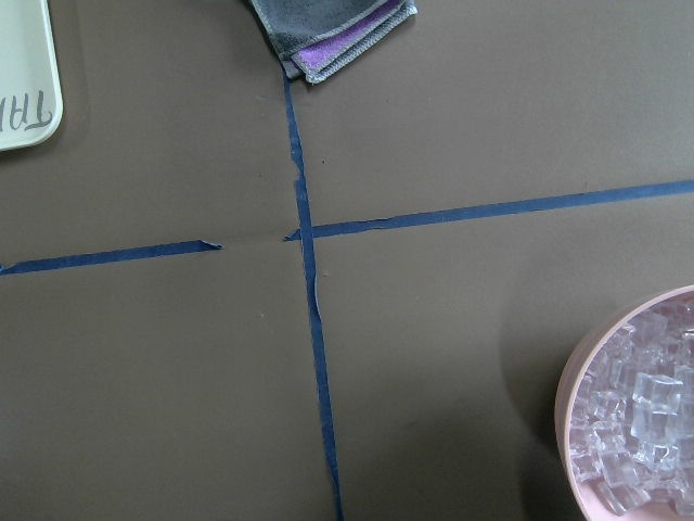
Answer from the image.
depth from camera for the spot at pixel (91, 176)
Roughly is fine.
~43 centimetres.

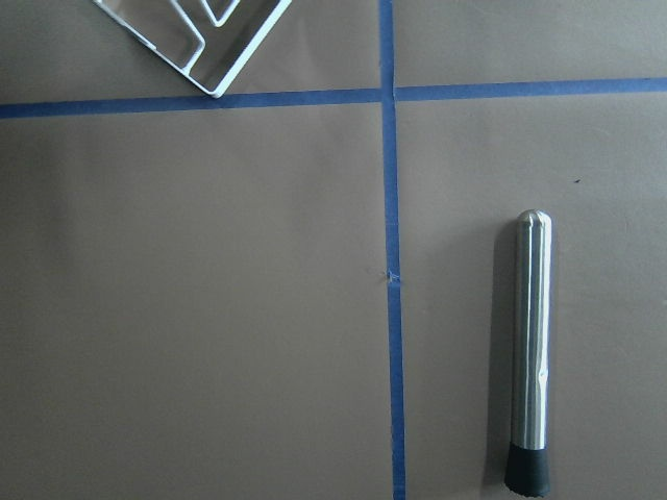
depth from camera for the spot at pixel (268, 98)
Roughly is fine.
~35 centimetres.

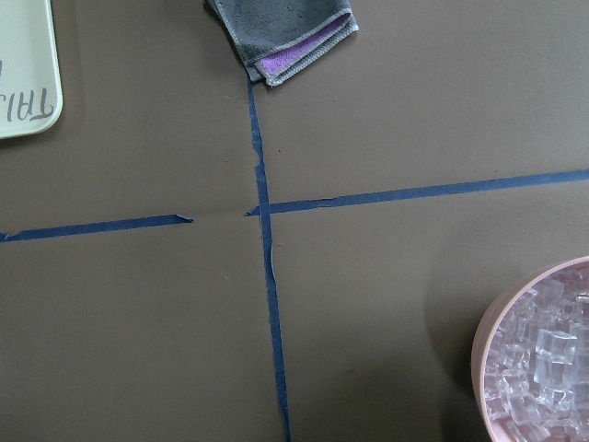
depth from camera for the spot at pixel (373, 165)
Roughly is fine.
~43 centimetres.

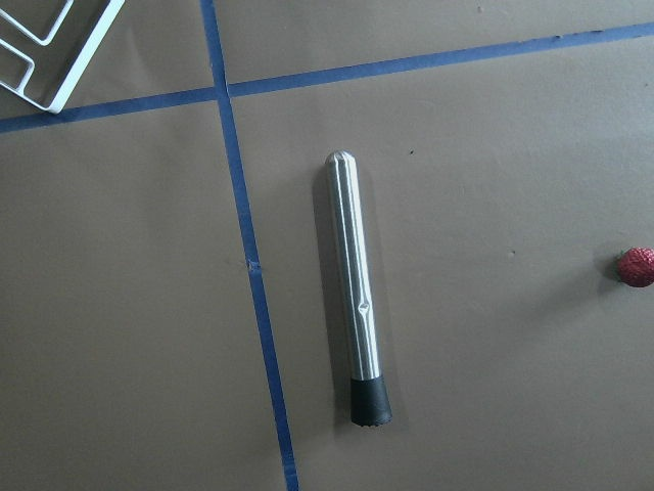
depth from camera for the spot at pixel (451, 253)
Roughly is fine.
~38 centimetres.

